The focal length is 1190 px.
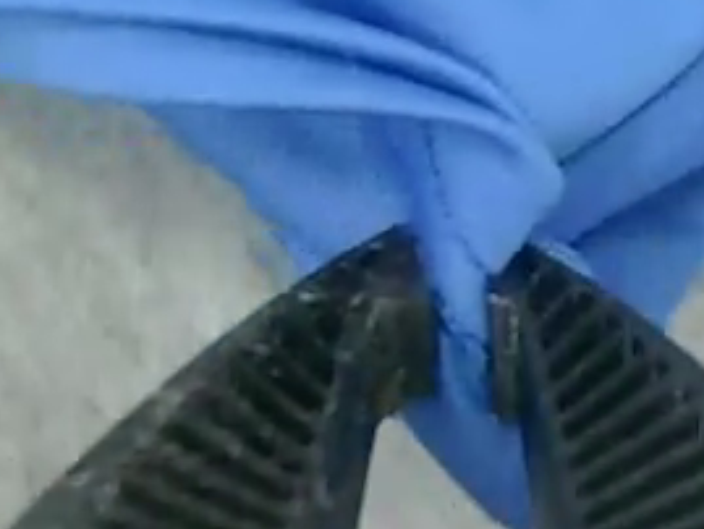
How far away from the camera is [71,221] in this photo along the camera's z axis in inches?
6.52

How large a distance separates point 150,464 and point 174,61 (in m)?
0.055

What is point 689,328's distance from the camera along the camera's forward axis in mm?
163

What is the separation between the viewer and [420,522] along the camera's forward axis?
0.575ft

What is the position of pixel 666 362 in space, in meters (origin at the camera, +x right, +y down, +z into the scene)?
(0.029, 0.009, 0.108)

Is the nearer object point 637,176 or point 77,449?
point 637,176

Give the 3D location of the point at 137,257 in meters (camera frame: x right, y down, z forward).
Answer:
(-0.028, -0.001, 0.166)

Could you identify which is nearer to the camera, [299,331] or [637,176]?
[299,331]

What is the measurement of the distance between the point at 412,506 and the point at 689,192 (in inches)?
2.36

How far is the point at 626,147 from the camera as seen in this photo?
14.3 centimetres

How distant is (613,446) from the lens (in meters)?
0.101

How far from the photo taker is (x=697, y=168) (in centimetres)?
14.8

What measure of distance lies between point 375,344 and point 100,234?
5.9cm

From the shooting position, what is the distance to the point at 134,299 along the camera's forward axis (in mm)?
169

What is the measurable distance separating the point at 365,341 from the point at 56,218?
0.210 feet

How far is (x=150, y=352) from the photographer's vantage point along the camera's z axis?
171 mm

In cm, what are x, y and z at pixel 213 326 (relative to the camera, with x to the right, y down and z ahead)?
(-1.8, 0.8, 16.9)

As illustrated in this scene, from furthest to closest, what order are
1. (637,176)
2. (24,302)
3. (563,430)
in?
(24,302)
(637,176)
(563,430)

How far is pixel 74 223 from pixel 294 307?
2.24 inches

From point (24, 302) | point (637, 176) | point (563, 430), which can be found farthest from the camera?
point (24, 302)

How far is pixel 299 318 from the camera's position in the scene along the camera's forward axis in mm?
118

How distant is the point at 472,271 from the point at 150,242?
2.08 inches
